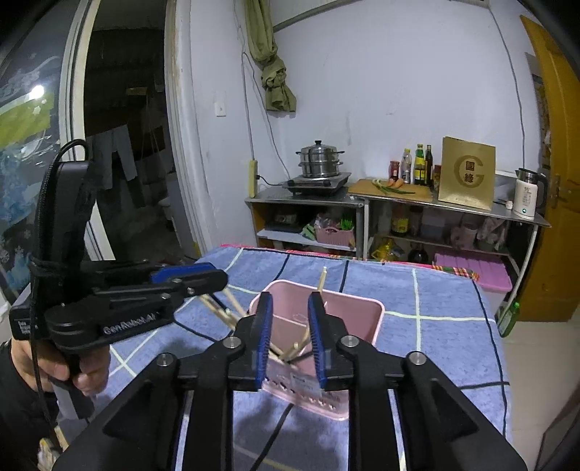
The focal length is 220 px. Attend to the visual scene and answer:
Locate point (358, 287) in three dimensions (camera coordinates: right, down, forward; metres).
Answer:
(0.153, 0.097, 0.463)

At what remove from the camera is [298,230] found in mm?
1435

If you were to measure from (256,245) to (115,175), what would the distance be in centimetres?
227.7

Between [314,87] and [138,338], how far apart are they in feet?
5.649

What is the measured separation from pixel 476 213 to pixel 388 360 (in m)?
1.097

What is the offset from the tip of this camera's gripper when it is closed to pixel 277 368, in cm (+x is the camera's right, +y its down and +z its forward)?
(-1.4, 10.6, 9.6)

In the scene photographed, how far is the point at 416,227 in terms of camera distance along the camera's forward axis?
4.179ft

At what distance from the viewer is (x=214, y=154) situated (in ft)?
3.726

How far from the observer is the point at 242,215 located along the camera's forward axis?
1.416m

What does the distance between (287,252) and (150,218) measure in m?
3.164

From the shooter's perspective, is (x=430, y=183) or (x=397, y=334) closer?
(x=397, y=334)

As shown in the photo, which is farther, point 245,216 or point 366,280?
point 245,216

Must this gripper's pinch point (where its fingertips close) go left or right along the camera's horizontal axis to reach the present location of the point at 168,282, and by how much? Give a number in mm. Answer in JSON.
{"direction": "left", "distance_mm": 86}

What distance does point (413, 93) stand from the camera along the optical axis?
1022 millimetres

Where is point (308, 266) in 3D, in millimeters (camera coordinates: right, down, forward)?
(51, 58, 556)

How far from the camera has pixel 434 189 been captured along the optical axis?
1.060 m

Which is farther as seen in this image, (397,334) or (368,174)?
(368,174)

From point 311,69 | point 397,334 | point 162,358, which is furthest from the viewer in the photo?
point 311,69

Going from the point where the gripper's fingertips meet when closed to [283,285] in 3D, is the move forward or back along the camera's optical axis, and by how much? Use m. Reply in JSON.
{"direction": "forward", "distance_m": 0.167}

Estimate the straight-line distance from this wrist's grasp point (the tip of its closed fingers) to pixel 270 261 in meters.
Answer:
0.469

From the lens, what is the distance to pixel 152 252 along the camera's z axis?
7.923ft

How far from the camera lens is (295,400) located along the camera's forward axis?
0.818 feet

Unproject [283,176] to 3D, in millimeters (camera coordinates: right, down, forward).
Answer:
(-38, -526, 1698)

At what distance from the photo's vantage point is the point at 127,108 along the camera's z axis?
1912 mm

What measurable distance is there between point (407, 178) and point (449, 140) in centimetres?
51.3

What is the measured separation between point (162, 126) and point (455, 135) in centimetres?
312.0

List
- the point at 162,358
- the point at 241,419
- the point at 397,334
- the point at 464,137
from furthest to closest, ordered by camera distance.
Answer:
the point at 464,137, the point at 397,334, the point at 241,419, the point at 162,358
